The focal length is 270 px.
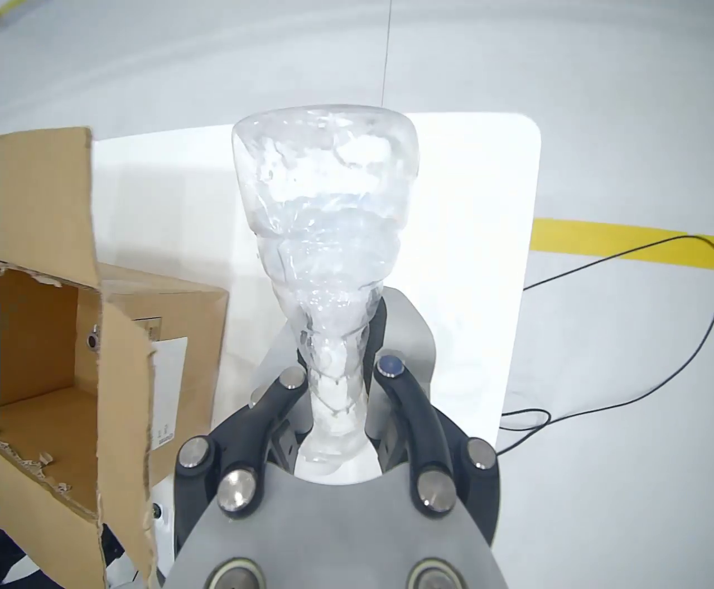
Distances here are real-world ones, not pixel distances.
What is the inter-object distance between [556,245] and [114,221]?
1.02 meters

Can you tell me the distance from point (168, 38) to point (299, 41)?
2.219ft

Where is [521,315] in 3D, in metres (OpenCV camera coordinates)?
(0.499, 0.063, 0.766)

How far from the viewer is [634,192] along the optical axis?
0.69m

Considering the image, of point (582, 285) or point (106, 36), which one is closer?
point (582, 285)

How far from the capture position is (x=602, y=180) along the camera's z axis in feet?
2.33

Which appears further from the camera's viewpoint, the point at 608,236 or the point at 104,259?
the point at 608,236

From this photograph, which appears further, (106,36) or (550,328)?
(106,36)

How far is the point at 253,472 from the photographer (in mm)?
58

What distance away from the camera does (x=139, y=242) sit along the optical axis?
39.3cm

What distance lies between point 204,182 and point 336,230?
1.190 ft

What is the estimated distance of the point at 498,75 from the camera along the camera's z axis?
76.8 centimetres

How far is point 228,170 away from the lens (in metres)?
0.35

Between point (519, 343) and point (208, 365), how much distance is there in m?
0.79

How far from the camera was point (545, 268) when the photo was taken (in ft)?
2.46

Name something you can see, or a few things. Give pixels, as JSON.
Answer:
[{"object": "black cable", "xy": [586, 265]}]

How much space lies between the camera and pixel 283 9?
95.8 cm

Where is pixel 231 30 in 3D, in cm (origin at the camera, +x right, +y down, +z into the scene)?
(-47.3, -107.2, 100.5)
